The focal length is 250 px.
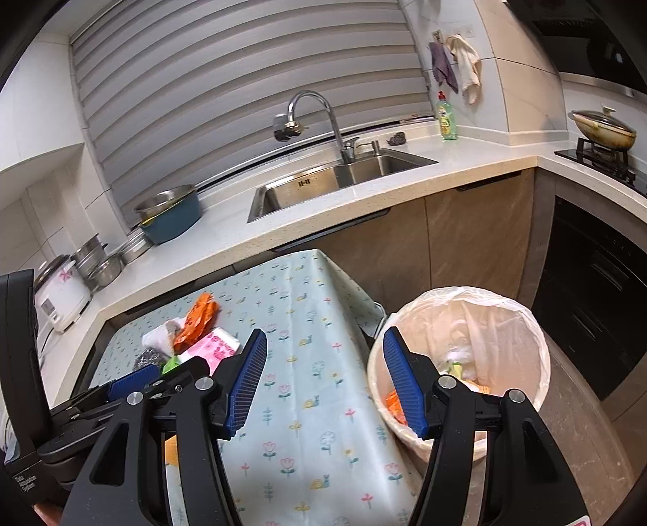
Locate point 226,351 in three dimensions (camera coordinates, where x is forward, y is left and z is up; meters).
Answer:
(0.336, 0.145, -0.115)

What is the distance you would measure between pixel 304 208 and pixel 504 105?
0.82 metres

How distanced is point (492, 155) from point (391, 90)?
24.42 inches

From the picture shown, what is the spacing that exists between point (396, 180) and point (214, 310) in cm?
51.2

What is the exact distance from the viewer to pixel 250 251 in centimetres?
55.3

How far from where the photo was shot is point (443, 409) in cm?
6.6

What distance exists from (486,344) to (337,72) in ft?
3.70

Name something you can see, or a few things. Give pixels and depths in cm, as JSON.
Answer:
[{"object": "bin", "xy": [461, 364], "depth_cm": 39.4}]

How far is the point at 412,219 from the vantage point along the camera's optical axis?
1.982 ft

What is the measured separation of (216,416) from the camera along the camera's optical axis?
0.212ft

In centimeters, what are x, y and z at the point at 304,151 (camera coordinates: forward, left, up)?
(99.6, 8.8, 52.1)

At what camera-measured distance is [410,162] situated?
72.6cm

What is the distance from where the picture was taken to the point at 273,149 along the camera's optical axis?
0.99 meters

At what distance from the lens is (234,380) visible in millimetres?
80

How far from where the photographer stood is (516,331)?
28.5 centimetres

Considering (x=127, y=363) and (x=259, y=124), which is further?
(x=259, y=124)

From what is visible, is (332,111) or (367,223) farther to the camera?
(332,111)

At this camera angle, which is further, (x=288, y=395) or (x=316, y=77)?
(x=316, y=77)
